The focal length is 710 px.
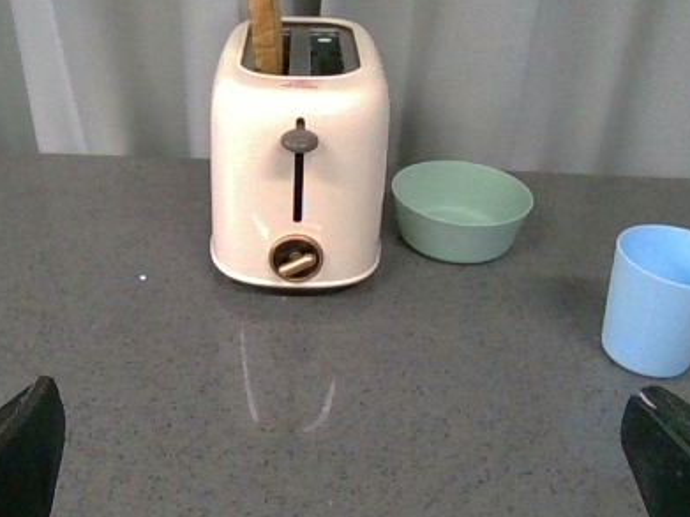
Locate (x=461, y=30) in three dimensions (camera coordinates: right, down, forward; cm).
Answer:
(11.2, -22.2, 70.1)

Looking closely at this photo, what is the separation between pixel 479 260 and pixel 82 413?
1.114 feet

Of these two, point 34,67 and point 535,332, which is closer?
point 535,332

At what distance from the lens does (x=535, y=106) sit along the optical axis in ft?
2.450

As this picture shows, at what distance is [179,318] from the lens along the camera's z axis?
0.515m

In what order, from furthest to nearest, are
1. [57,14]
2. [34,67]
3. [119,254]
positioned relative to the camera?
[34,67] > [57,14] > [119,254]

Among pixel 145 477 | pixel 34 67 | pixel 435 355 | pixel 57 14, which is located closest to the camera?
pixel 145 477

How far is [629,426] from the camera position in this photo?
10.4 centimetres

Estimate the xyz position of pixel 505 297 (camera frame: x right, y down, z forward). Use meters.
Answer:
(0.125, 0.031, 0.571)

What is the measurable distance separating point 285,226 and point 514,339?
18.5 cm

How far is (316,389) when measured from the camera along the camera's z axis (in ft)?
1.518

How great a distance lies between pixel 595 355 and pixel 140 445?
0.319 meters

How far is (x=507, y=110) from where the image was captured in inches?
28.98

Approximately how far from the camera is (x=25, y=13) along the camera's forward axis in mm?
661

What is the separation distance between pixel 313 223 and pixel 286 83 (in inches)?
3.86

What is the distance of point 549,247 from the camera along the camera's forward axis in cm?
64.2

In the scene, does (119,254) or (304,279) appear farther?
(119,254)

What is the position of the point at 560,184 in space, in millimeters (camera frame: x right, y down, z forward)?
(223, -78, 762)

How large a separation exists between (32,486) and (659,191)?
0.772m

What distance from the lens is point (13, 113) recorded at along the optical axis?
746 mm

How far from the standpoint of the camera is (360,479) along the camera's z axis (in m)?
0.400

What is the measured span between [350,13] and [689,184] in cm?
40.3
